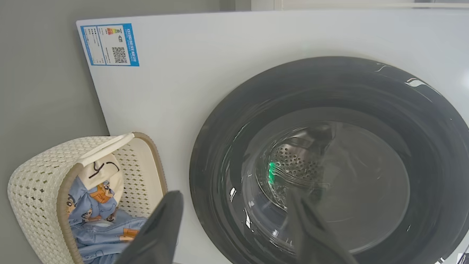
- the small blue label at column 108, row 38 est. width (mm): 65
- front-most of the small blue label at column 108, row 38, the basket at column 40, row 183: basket
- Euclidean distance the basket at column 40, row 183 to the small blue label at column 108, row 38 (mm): 247
